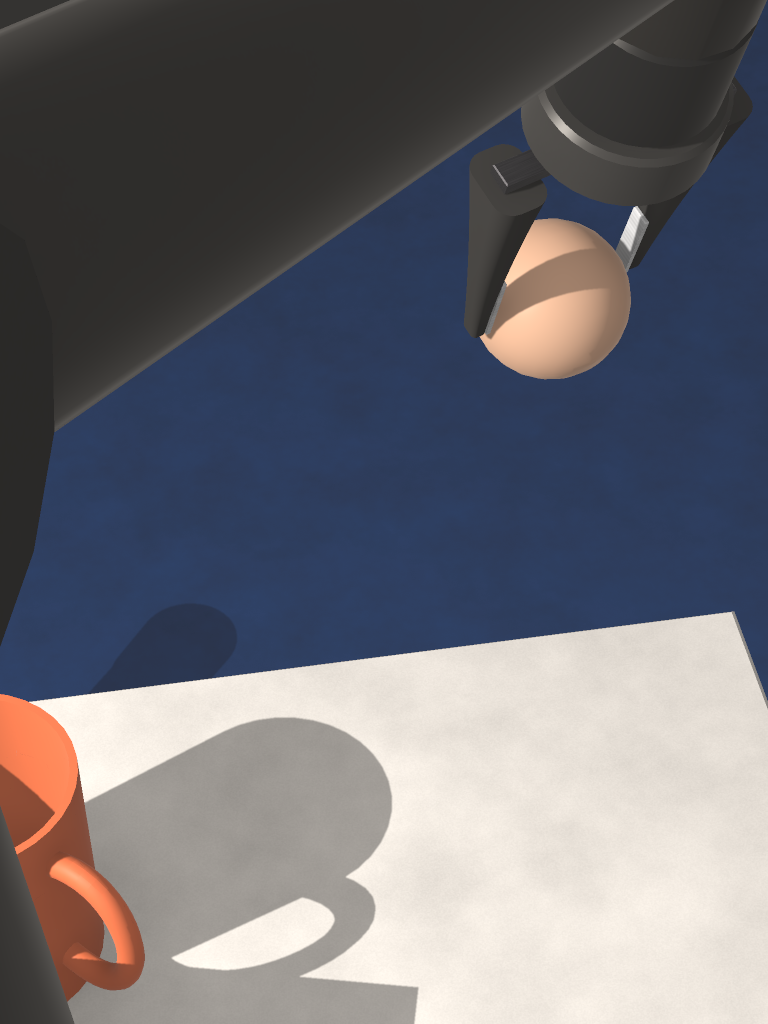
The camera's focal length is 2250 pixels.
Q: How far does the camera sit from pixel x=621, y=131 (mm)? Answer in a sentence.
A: The camera is 781 mm from pixel x=621, y=131.
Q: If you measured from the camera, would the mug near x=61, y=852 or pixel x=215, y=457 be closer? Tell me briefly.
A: The mug near x=61, y=852, by the look of it.
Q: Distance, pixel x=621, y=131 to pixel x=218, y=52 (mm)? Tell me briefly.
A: About 413 mm.
